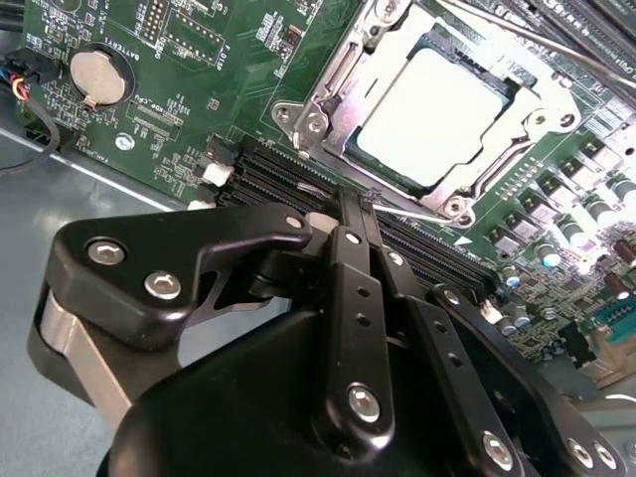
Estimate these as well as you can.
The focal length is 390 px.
<question>Could you work out the distance between the locking lever at <535, 38> and the cpu cover at <343, 79>?</question>
<answer>0.066 m</answer>
<question>Next: depth of the point at <168, 128> minus depth of the cpu cover at <343, 79>.</question>
<answer>0.022 m</answer>
<question>What's the spatial distance between the point at <565, 368> and the point at <531, 131>?</question>
<answer>0.152 m</answer>
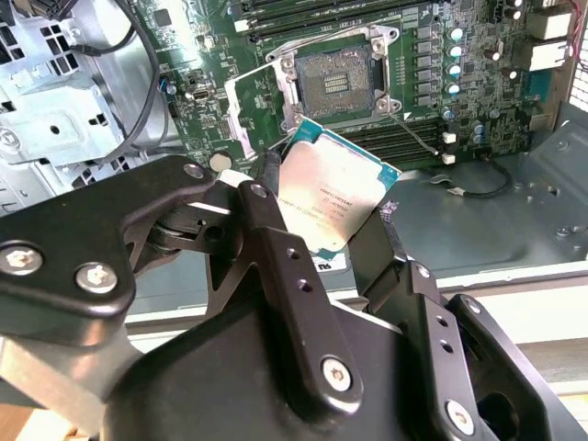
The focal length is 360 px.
<question>Could you work out the distance between the point at <436, 65> and the point at <424, 329>?</question>
<answer>0.257 m</answer>
<question>Next: depth of the point at <202, 46> minus depth of the cpu at <335, 188>.</question>
<answer>0.138 m</answer>
<question>What's the spatial distance between the point at <333, 194> and the point at <446, 118>?</question>
<answer>0.205 m</answer>
